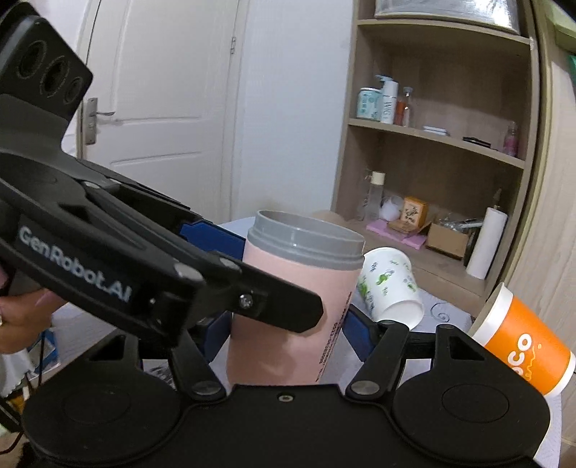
How far back from the lens is the point at x=282, y=265?
Options: 4.0 inches | 7.3 inches
=> 4.0 inches
What's the spatial distance between the point at x=290, y=121 and the point at x=326, y=152?
Options: 4.6 inches | 1.0 inches | 10.0 inches | 2.1 inches
=> 10.0 inches
Distance of the point at x=326, y=152 from the lens?
Options: 66.6 inches | 44.5 inches
=> 44.5 inches
Distance of the point at x=290, y=248 from the lens?
Options: 3.9 inches | 2.4 inches
=> 3.9 inches
Quick one: depth of the point at x=290, y=121?
Options: 102.8 inches | 47.7 inches | 10.3 inches | 22.2 inches
=> 47.7 inches
Which is farther out, the point at x=194, y=191 or the point at x=456, y=323?
Options: the point at x=194, y=191 | the point at x=456, y=323
=> the point at x=194, y=191
